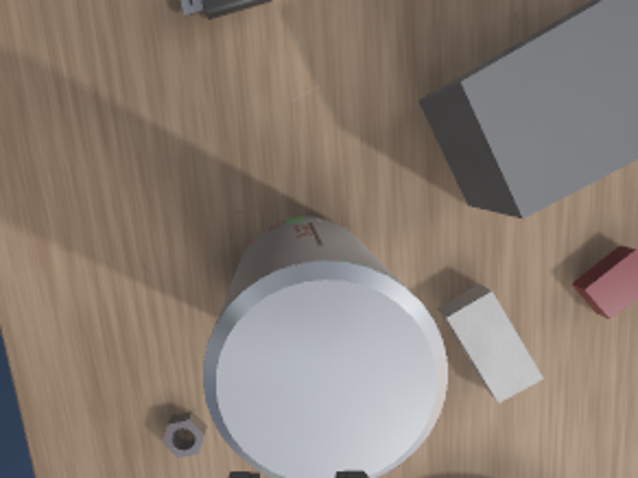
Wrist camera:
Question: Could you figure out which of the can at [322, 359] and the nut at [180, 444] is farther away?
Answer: nut

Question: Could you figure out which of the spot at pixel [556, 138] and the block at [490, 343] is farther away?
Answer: block at [490, 343]

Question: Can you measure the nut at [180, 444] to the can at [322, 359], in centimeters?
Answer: 16.0

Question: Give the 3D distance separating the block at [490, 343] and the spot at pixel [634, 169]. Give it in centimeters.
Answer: 9.9

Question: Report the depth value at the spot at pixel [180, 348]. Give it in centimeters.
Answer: 26.2

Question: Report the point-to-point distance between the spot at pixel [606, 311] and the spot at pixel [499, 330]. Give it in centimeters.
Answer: 4.9

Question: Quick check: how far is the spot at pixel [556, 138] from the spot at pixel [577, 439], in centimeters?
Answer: 16.5

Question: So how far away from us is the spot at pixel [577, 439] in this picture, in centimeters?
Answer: 28.4

